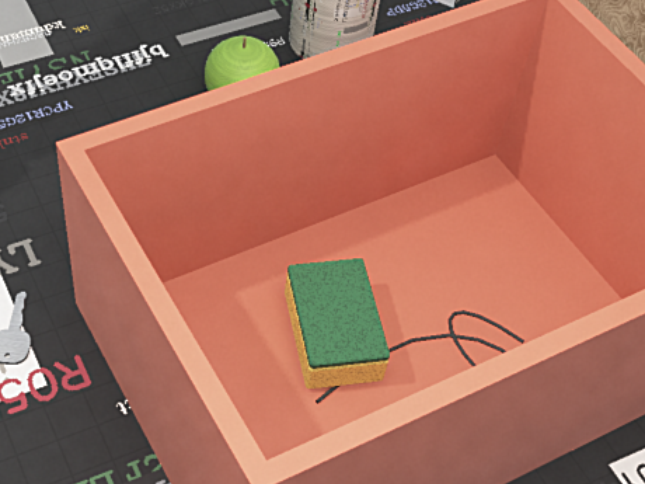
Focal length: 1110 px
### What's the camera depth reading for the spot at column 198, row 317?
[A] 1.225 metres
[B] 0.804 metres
[B]

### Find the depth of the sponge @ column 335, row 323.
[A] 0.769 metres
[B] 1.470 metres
[A]

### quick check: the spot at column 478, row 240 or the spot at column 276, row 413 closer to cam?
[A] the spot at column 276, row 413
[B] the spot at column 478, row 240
[A]

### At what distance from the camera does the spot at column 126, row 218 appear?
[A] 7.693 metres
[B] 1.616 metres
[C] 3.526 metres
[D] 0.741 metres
[D]

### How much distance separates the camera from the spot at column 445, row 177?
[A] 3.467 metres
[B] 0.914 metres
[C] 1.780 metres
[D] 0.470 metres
[B]

